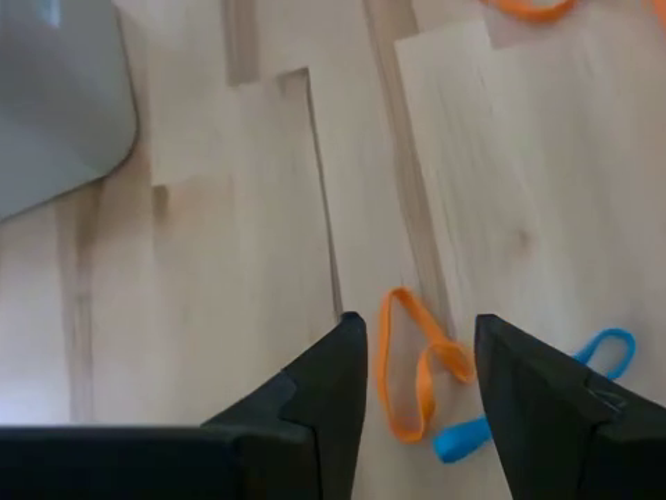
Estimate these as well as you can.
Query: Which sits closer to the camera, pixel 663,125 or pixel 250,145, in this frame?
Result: Of pixel 663,125 and pixel 250,145, the one in front from the camera's view is pixel 663,125.
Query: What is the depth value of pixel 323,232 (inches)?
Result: The camera sees pixel 323,232 at a depth of 7.8 in.
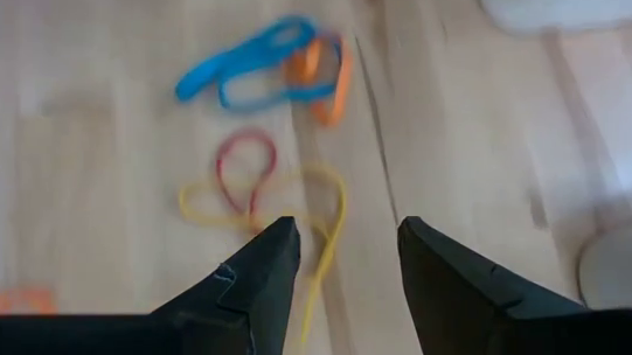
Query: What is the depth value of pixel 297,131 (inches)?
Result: The camera sees pixel 297,131 at a depth of 7.9 in.
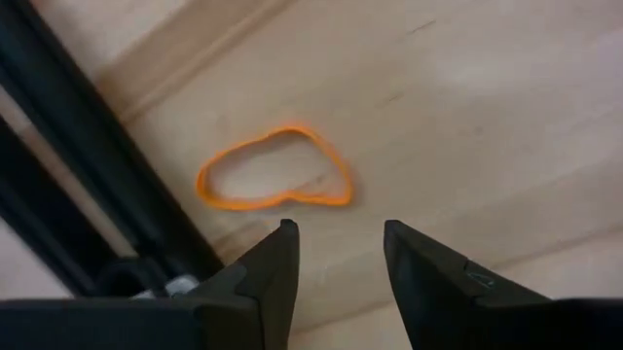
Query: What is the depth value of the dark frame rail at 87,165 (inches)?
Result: The camera sees the dark frame rail at 87,165 at a depth of 5.3 in.
